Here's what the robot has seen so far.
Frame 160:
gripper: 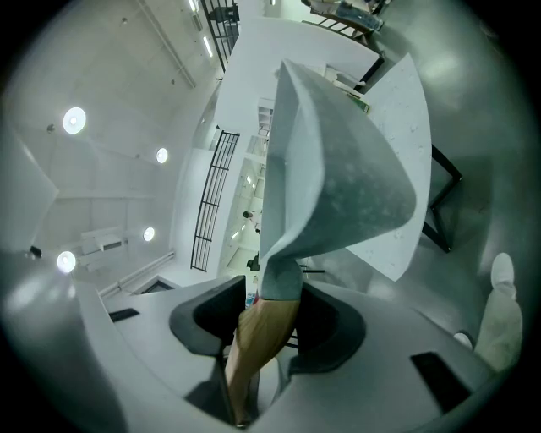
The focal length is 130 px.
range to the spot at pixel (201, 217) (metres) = 4.64
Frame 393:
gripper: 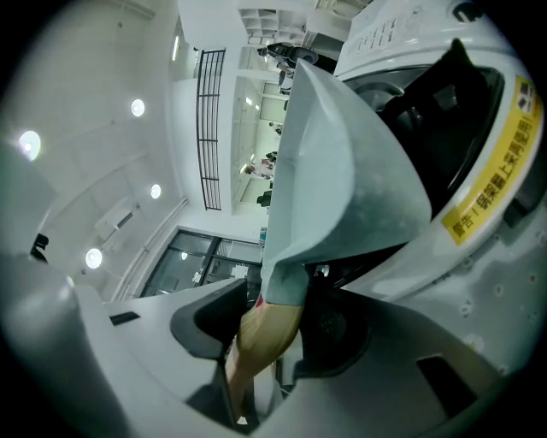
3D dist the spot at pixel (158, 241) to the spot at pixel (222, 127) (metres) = 4.57
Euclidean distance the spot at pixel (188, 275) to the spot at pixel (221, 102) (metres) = 5.64
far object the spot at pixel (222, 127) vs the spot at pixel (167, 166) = spot at pixel (167, 166)
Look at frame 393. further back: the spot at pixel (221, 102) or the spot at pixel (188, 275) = spot at pixel (188, 275)
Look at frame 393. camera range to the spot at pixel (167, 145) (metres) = 3.40
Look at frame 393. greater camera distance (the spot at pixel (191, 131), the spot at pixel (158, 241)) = spot at pixel (158, 241)
